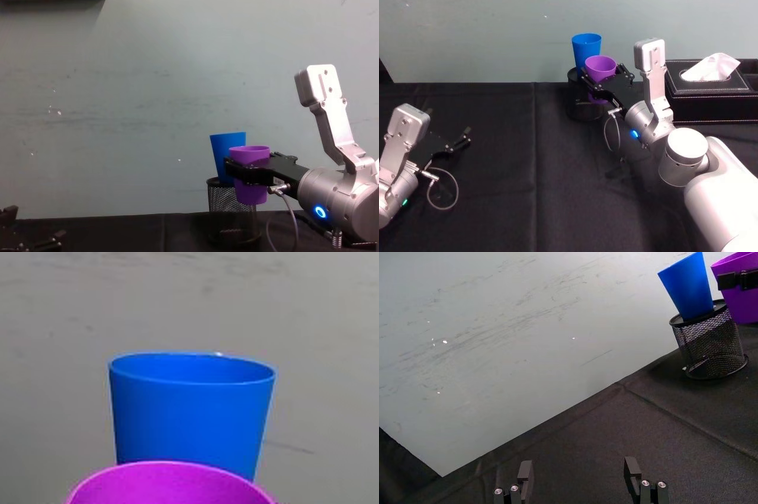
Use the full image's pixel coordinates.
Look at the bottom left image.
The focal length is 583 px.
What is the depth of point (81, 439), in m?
0.734
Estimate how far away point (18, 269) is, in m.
0.694
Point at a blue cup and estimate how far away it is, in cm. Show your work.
Pixel: (192, 408)
Endpoints: (111, 401), (266, 421)
Size in pixels = √((266 − 111)² + (421 − 401)²) = 156 px
True size ≈ 6.2 cm
Distance = focal length × true size / size in pixels = 583 × 6.2 / 156 = 23.2 cm
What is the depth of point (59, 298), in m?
0.680
